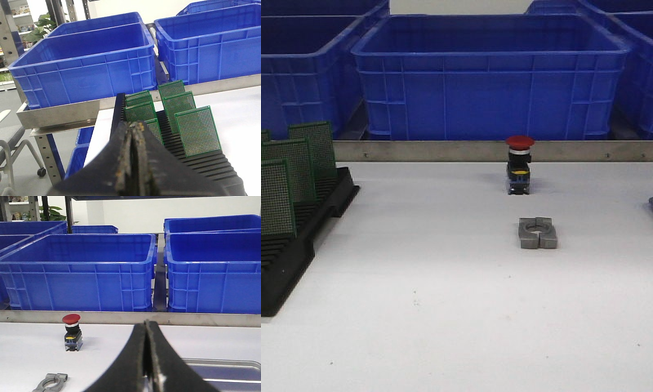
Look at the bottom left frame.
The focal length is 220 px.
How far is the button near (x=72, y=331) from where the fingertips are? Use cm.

41.6 cm.

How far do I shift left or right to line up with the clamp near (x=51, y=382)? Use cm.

Left by 16.7 cm.

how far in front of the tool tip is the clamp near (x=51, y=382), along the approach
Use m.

0.213 m.

